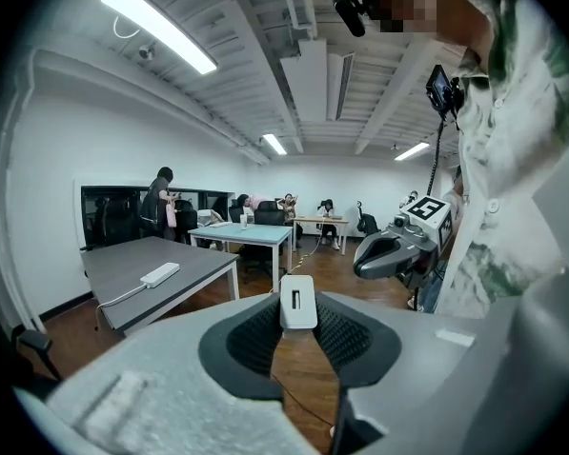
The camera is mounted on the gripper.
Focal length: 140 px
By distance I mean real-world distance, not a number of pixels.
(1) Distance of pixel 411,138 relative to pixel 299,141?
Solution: Estimated: 2.83 m.
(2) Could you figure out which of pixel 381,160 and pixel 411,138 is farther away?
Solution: The more distant is pixel 381,160.
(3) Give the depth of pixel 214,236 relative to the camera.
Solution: It's about 1.40 m away.
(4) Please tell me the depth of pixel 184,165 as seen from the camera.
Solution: 2.19 m, roughly.
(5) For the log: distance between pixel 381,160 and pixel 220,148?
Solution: It's about 4.43 m.
